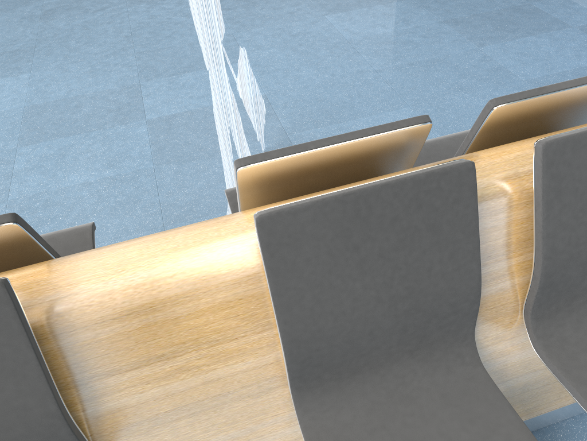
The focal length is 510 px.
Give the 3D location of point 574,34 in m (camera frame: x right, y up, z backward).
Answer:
(1.90, 1.25, -3.44)

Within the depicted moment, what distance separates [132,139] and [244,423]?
2047mm

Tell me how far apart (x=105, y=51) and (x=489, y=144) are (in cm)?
324

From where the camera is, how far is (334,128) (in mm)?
2822

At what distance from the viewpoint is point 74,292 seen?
106cm

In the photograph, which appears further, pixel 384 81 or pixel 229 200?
pixel 384 81

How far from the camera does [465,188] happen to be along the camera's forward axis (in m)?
1.10

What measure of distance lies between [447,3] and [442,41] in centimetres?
70

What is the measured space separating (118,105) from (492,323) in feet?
8.65

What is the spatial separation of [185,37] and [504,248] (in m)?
3.28

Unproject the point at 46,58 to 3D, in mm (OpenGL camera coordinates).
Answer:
(-1840, 1205, -3782)

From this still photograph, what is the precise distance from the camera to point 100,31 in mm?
4075

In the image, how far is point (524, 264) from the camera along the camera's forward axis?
4.28 ft

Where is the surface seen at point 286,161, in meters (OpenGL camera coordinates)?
(-0.02, 0.14, -1.17)

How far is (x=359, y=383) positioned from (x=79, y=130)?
96.1 inches

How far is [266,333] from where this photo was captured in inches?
46.6

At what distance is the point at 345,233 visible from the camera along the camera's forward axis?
107 centimetres

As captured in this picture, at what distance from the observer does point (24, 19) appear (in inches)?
173

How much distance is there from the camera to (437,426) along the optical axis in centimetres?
118

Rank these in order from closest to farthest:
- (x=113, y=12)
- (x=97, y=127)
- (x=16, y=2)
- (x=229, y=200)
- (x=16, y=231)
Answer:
(x=16, y=231) < (x=229, y=200) < (x=97, y=127) < (x=113, y=12) < (x=16, y=2)

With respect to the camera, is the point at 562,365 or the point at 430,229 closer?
the point at 430,229

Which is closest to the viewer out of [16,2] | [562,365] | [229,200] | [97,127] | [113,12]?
[562,365]
